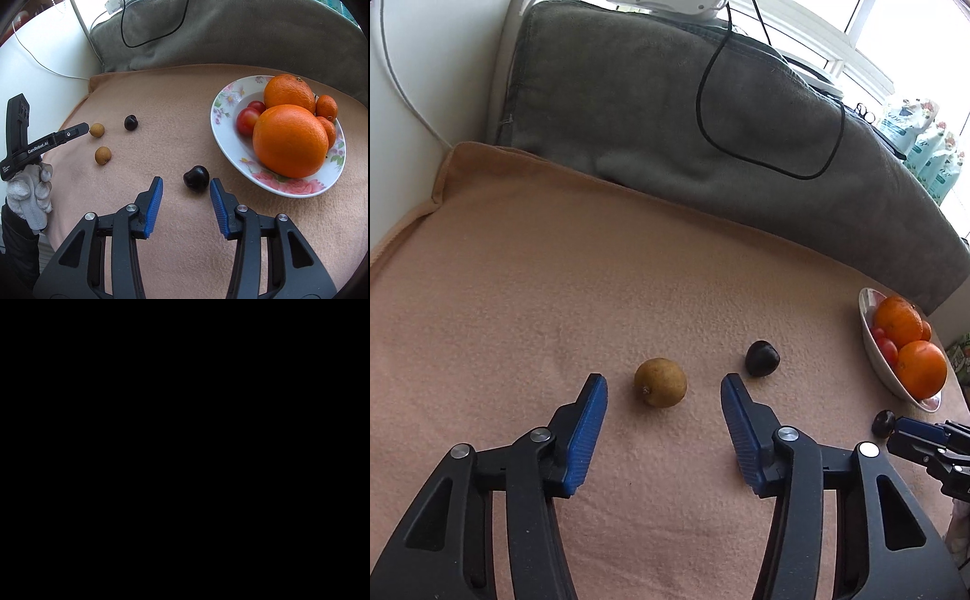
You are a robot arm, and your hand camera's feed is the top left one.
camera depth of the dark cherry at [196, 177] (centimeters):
12.9
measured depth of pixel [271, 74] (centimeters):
20.4
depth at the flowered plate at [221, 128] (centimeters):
14.3
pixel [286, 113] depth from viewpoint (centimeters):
9.1
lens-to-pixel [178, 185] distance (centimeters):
14.6
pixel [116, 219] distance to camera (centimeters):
6.0
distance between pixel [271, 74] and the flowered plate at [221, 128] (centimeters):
17.9
